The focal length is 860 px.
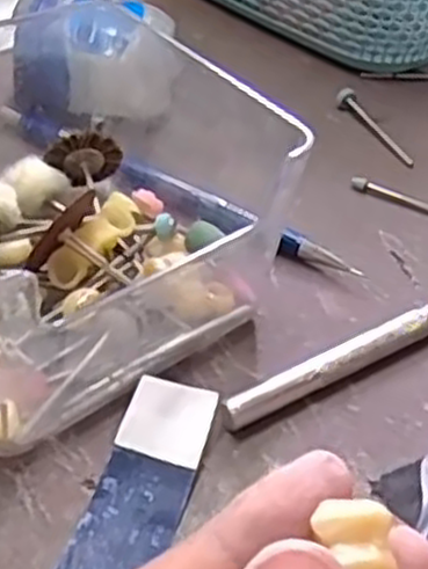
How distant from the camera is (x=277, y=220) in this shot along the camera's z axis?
27.3cm

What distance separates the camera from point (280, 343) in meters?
0.244

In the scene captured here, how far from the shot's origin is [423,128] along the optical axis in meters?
0.334

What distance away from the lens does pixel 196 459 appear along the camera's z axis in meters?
0.210

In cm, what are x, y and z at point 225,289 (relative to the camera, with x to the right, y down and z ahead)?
(0.3, 0.1, 24.2)

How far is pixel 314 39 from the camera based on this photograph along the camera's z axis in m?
0.362

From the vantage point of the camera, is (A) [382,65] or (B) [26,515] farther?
(A) [382,65]

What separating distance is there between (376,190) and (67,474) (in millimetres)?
147

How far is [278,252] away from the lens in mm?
270

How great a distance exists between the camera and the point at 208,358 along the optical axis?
0.779 ft

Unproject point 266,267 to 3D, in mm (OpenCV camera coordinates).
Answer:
(16, -6, 264)

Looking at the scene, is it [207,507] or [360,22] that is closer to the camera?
[207,507]

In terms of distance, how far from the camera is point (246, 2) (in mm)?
377

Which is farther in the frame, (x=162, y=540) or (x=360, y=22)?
(x=360, y=22)

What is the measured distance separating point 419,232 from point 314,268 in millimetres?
44

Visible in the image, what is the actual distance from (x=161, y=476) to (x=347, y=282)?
8.8 cm

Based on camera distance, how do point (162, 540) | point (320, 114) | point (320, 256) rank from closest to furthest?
point (162, 540) → point (320, 256) → point (320, 114)

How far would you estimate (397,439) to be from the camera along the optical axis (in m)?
0.222

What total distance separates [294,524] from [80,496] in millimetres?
84

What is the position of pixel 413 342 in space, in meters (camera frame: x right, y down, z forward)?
(0.056, 0.016, 0.241)

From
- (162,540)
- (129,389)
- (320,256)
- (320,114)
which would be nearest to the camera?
(162,540)

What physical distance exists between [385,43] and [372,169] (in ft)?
0.234
